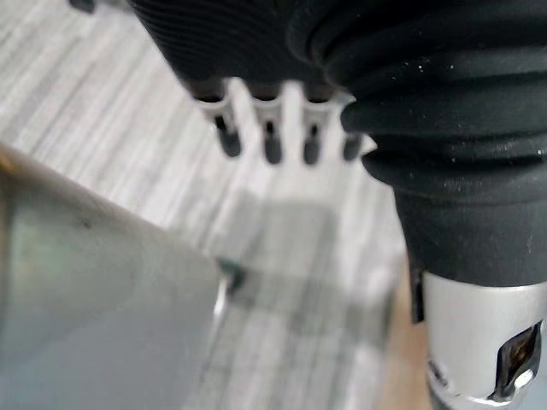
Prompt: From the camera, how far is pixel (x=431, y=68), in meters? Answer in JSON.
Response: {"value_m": 0.050}

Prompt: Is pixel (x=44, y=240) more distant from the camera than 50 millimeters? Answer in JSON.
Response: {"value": true}

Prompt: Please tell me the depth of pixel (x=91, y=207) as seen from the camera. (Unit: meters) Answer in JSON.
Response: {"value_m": 0.093}

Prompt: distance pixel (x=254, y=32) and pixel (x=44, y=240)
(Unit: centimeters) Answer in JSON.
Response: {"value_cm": 8.5}

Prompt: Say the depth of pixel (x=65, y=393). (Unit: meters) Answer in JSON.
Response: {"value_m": 0.094}

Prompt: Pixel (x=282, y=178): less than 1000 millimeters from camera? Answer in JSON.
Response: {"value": true}

